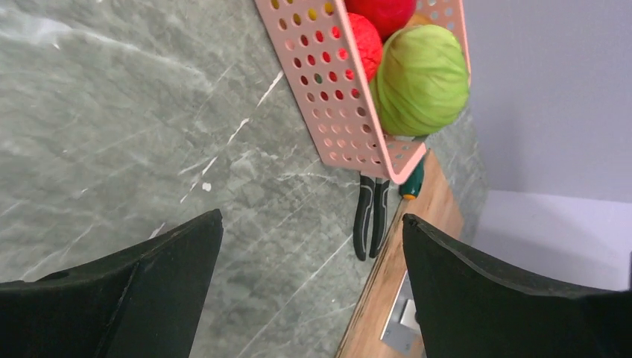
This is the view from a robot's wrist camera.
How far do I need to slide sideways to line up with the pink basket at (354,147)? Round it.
Right 3 cm
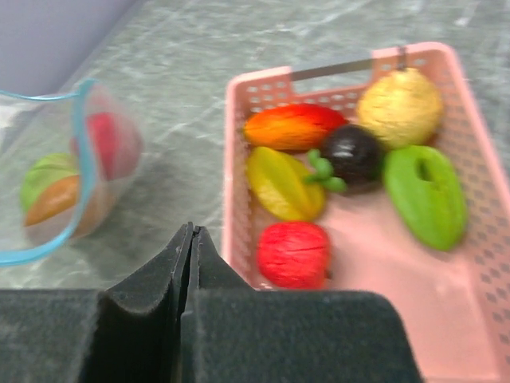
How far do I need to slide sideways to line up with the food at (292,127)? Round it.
Right 9 cm
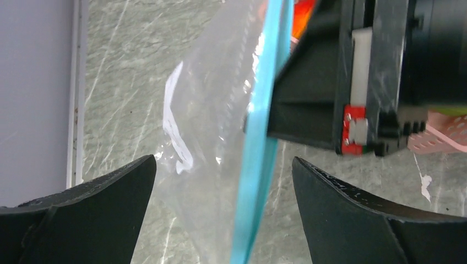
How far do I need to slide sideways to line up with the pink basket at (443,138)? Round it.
Right 22 cm
